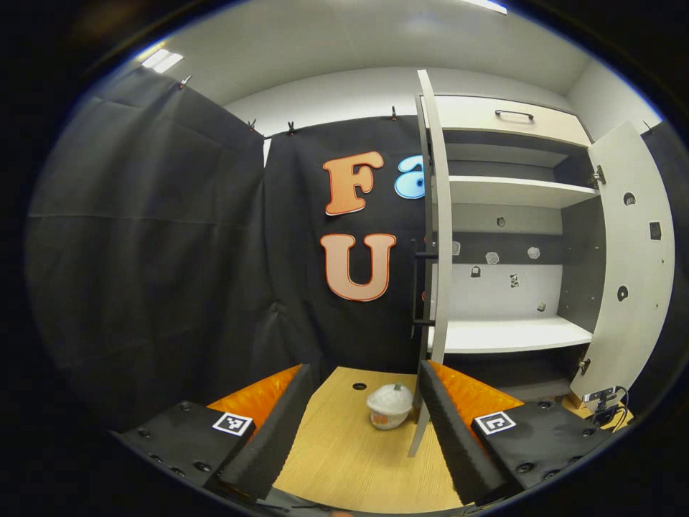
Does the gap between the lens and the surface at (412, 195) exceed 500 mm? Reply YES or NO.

YES

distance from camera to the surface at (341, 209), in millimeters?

Approx. 987 mm

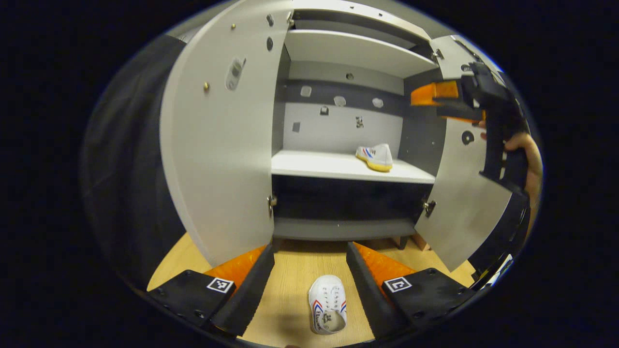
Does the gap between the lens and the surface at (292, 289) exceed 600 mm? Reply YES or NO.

NO

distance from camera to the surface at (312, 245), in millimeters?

Approx. 485 mm

